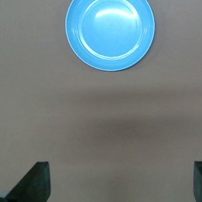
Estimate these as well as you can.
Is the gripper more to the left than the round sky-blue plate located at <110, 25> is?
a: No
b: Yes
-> a
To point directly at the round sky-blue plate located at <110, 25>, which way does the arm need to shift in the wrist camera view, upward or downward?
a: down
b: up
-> b
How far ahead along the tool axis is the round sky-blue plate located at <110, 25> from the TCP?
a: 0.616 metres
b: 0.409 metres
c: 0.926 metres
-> b
